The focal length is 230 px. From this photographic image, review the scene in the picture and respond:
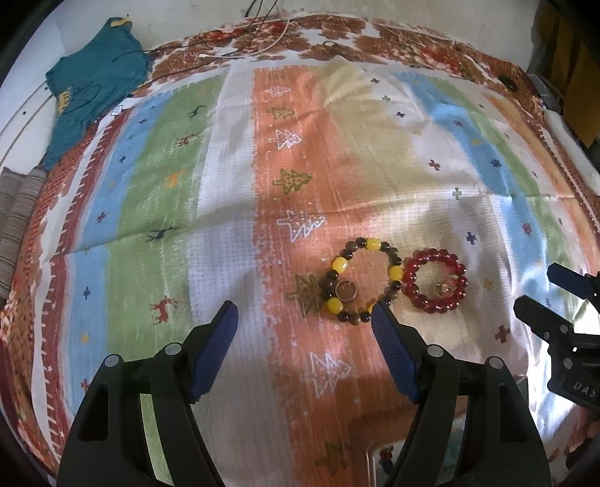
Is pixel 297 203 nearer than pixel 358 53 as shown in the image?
Yes

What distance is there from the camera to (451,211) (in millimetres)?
225

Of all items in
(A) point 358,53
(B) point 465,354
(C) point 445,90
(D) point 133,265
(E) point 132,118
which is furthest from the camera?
(A) point 358,53

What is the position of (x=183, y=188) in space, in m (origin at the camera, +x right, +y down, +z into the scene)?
(-0.140, -0.069, 0.236)

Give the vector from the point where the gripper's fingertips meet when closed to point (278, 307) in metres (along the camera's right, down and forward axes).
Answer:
(-0.020, 0.015, 0.054)

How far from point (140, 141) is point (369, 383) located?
0.462m

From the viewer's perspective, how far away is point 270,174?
0.249 metres

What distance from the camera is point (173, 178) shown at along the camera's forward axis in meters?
0.244

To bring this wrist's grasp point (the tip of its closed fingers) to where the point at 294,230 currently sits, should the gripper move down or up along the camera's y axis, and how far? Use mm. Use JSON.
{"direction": "up", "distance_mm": 50}

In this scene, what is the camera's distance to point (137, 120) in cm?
32.2

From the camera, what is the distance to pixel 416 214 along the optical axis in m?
0.222

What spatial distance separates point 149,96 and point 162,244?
46.1cm

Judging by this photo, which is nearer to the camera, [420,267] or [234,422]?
[234,422]

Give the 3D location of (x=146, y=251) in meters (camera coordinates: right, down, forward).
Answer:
(-0.161, 0.004, 0.197)

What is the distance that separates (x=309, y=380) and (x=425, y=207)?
20.6cm

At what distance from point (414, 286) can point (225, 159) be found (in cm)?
25.2

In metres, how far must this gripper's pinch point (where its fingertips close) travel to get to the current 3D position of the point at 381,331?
0.048

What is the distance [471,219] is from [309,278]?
205 mm

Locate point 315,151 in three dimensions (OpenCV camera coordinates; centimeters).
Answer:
(1.4, -11.7, 26.4)

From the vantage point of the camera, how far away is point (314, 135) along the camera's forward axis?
276mm

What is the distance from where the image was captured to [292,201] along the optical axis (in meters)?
0.230

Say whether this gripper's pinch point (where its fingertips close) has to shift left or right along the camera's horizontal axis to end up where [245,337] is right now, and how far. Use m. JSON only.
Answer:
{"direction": "left", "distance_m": 0.047}

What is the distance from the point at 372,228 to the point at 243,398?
0.189 m

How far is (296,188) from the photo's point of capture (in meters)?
0.240

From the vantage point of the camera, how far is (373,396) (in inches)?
6.14

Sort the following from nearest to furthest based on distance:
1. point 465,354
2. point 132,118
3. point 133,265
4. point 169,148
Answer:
1. point 465,354
2. point 133,265
3. point 169,148
4. point 132,118

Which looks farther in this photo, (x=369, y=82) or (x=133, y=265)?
(x=369, y=82)
